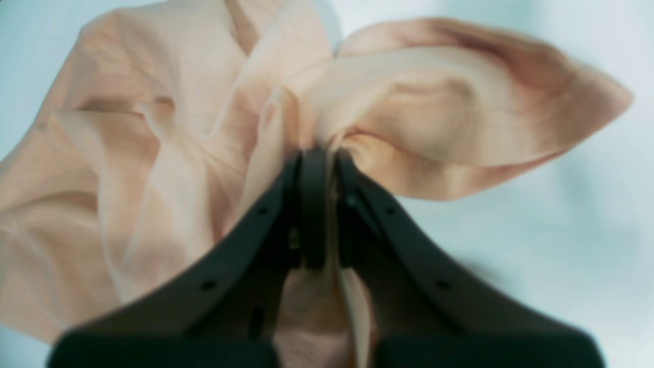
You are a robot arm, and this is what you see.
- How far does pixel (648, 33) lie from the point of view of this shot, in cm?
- Approx. 13.4 cm.
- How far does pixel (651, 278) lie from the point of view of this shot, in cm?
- Approx. 12.7 cm.
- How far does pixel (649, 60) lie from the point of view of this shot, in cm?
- Approx. 13.4 cm.
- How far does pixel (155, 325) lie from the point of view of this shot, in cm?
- Approx. 4.8 cm.
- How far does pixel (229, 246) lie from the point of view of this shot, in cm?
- Approx. 7.0 cm.
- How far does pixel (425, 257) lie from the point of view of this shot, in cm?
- Approx. 6.5 cm.
